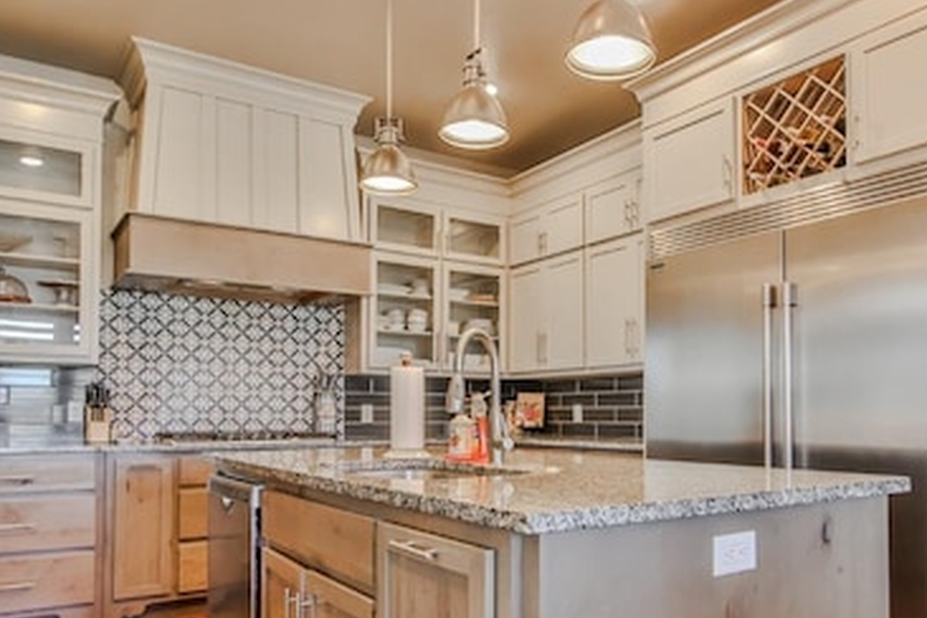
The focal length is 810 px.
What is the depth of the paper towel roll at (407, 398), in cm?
256.1
